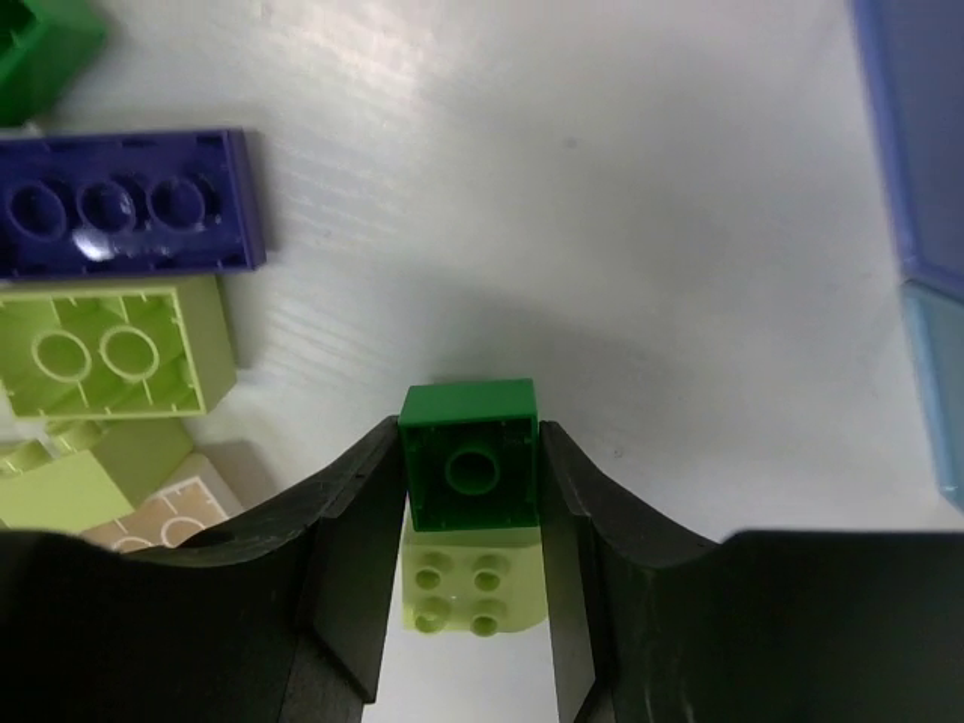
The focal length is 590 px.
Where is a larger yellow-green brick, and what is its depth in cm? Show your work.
Pixel: (95, 473)
Edges: (95, 422), (97, 524)
Apparent span = √((97 − 95)² + (524 − 422)²) = 102 px
Real span ≈ 2.5 cm
Distance = focal length × real span / apparent span = 590 × 2.5 / 102 = 14.5 cm
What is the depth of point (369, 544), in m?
0.102
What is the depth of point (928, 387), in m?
0.159
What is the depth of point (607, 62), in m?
0.131
